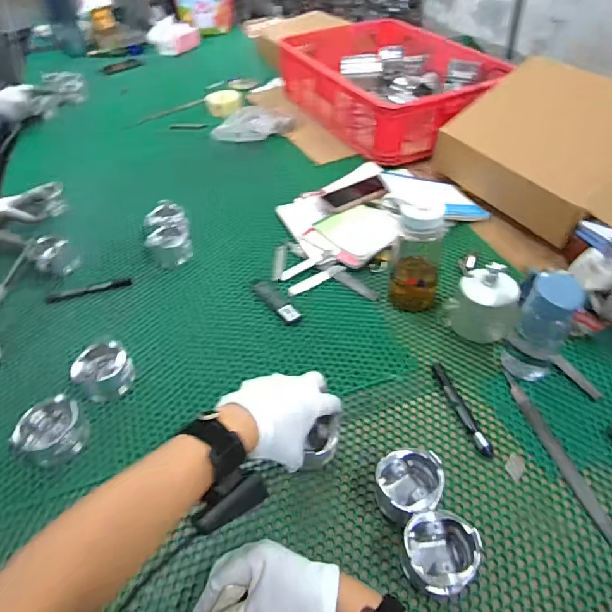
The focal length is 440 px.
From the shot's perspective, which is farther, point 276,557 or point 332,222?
point 332,222

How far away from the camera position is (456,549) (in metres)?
0.459

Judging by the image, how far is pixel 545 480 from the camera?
51.6 cm

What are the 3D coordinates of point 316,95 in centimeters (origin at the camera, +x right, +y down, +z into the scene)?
(2.9, -56.9, 120.2)

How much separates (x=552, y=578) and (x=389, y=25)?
1.424 m

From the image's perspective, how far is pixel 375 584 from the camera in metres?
0.455

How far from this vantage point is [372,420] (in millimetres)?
588

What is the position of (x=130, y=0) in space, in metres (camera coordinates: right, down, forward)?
(-0.741, -1.289, 1.911)

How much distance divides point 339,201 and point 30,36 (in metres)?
1.857

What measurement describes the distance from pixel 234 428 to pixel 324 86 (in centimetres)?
100.6

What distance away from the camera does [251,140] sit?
1.126 metres

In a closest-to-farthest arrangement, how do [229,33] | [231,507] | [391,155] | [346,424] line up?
[231,507], [346,424], [391,155], [229,33]

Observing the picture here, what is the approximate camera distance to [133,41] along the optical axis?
76.03 inches

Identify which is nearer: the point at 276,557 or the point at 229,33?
the point at 276,557

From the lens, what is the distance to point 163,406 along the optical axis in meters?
0.619

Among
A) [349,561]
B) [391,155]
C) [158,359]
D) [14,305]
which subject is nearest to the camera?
[349,561]

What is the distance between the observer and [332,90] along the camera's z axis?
1113 millimetres

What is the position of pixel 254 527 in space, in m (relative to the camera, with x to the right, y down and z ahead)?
(-0.058, 0.251, 0.498)

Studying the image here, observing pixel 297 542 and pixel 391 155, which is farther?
pixel 391 155

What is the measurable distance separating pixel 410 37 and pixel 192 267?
1.011 metres

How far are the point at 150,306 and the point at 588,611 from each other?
0.710 m

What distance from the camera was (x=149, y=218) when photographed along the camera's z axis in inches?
34.36

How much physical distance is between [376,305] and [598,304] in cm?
34.1
